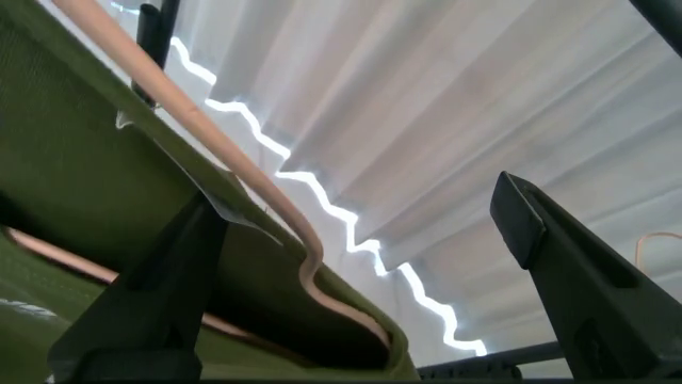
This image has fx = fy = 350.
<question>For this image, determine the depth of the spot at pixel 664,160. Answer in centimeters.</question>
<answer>Approx. 81.7 centimeters.</answer>
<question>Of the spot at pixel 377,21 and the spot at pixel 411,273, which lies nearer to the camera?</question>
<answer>The spot at pixel 377,21.</answer>
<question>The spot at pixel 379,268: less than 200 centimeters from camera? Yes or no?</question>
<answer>Yes.</answer>
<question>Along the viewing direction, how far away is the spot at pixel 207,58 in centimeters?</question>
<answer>Approx. 133.2 centimeters.</answer>
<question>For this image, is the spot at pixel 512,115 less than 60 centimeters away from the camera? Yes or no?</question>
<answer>No.</answer>
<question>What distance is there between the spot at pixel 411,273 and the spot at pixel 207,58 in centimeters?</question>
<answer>Approx. 118.6 centimeters.</answer>
